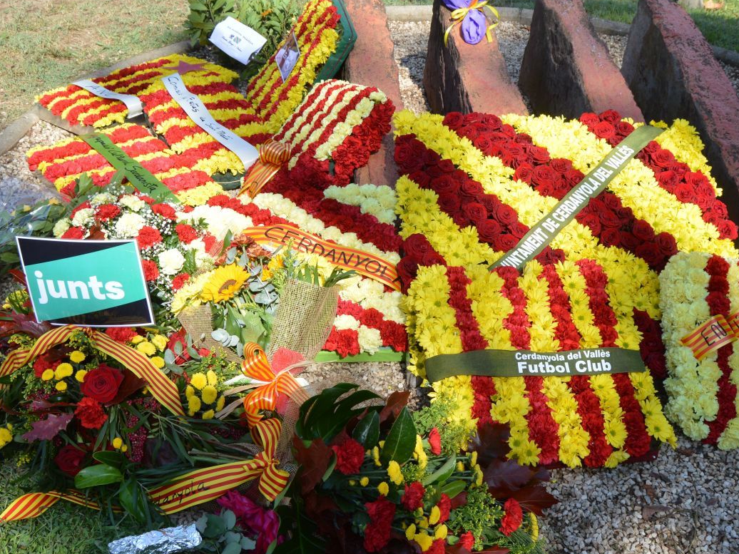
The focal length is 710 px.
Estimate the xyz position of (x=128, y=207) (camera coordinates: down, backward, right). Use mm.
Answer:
(-354, -3686, -1233)

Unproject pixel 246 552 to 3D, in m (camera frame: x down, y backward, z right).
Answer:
(1.00, -2.62, -0.45)

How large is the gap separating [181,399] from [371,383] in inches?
36.5

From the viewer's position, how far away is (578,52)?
16.1 ft

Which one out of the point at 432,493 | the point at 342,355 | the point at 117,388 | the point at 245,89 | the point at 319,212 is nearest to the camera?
the point at 432,493

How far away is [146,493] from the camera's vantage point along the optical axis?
277 centimetres

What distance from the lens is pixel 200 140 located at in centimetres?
495

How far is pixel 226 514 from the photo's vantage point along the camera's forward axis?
2.57 m

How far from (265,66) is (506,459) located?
4.15m

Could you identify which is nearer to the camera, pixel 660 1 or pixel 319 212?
pixel 319 212

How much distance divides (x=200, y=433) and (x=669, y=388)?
2.12 metres

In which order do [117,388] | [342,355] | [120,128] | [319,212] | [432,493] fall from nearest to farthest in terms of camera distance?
1. [432,493]
2. [117,388]
3. [342,355]
4. [319,212]
5. [120,128]

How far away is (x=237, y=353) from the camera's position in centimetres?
331

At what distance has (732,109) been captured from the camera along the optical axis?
173 inches

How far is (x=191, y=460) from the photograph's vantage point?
9.27 feet

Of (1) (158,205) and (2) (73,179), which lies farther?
(2) (73,179)

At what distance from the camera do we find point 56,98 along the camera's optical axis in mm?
5384

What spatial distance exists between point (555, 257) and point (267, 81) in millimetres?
3048

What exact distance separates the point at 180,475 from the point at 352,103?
8.88 feet

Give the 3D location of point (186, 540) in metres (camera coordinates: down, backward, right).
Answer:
(0.91, -2.48, -0.63)

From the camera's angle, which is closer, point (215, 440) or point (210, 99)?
point (215, 440)

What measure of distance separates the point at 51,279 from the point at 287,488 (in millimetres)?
1259

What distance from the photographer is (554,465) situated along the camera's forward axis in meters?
3.11
